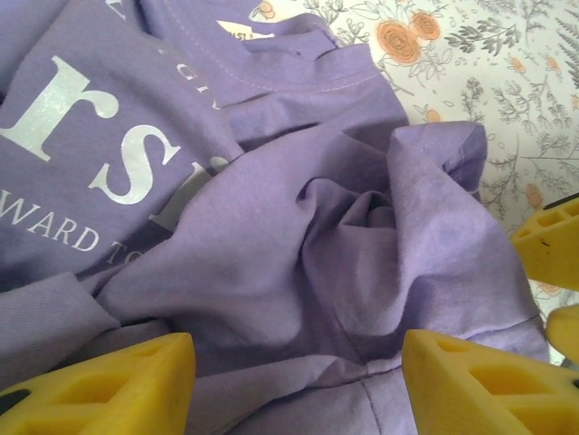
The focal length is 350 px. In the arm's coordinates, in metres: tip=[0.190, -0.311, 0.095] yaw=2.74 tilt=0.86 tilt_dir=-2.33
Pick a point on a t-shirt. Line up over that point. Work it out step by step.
T-shirt: pixel (242, 195)
Spot straight below the gripper: (249, 346)
Error right in the picture ≈ -0.010 m
Error up in the picture ≈ 0.056 m
Picture right, in the arm's axes = (cos(yaw), sin(yaw)) = (cos(2.74), sin(2.74)) = (-0.920, 0.391)
Picture up, in the arm's axes = (-sin(yaw), cos(yaw)) = (-0.391, -0.920)
Move = error right * picture right + error up * picture up = -0.010 * (-0.920, 0.391) + 0.056 * (-0.391, -0.920) = (-0.013, -0.055) m
Goal = tip + move = (0.190, -0.311) + (-0.013, -0.055) = (0.177, -0.366) m
Distance to move = sqrt((-0.013)^2 + (-0.055)^2) = 0.057 m
Lined up to begin with (within 0.02 m)? 0.057 >= 0.02, so no
